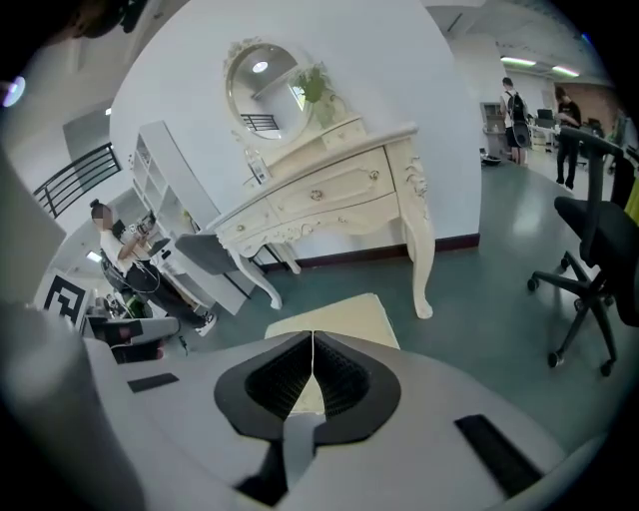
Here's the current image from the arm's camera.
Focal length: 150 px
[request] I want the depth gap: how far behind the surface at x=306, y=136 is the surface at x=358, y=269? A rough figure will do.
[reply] About 17 inches
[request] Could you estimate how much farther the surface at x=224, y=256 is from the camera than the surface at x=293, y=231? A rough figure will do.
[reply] About 13 inches
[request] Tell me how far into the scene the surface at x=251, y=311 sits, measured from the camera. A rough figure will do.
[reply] About 48 inches
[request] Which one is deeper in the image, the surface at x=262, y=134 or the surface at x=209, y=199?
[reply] The surface at x=209, y=199
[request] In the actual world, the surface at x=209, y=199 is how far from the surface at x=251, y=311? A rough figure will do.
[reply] About 43 inches
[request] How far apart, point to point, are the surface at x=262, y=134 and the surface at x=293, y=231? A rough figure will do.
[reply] About 26 inches
